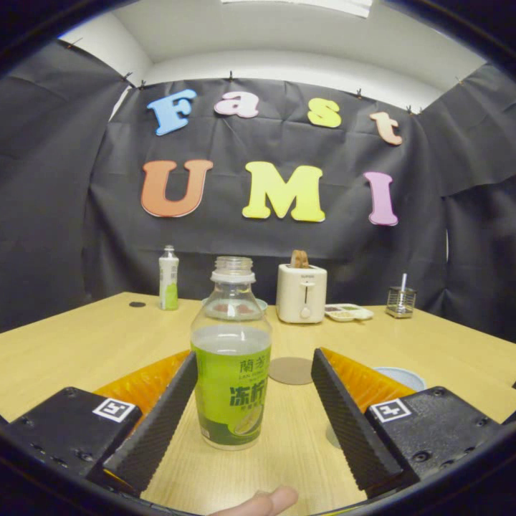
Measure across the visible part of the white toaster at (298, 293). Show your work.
Physical size ≈ 13.0 cm
Endpoints: (277, 292), (325, 295)
Apparent size = √((325 − 277)² + (295 − 292)²) = 48 px
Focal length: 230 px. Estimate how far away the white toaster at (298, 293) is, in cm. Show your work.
Distance from the camera = focal length × physical size ÷ apparent size = 230 × 13.0 ÷ 48 = 62.3 cm
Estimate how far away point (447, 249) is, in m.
0.910
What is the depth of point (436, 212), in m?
0.920
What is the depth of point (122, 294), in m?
0.764
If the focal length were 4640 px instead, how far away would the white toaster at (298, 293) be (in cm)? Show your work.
Distance from the camera = focal length × physical size ÷ apparent size = 4640 × 13.0 ÷ 48 = 1256.7 cm
